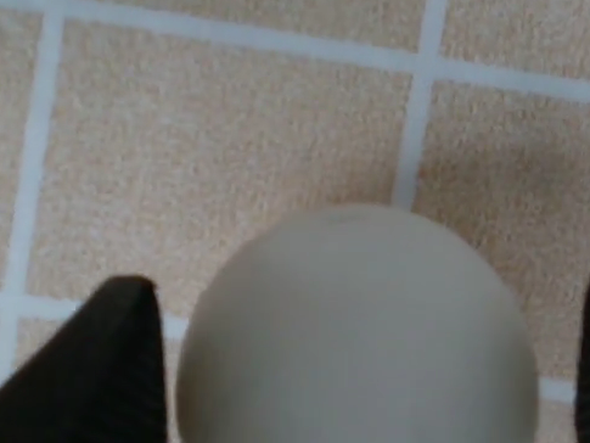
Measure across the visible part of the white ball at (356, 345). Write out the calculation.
Actual size ≈ 3.6 cm
Endpoints: (184, 345), (529, 345)
Size in pixels = 529 − 184 = 345 px
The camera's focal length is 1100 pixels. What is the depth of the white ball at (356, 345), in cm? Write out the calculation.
Distance from the camera = focal length × actual size / size in pixels = 1100 × 3.6 / 345 = 11.5 cm
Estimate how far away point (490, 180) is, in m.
0.143
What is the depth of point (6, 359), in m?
0.145
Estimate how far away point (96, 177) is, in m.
0.143
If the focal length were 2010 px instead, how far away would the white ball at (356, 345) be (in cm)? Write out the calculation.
Distance from the camera = focal length × actual size / size in pixels = 2010 × 3.6 / 345 = 21.0 cm
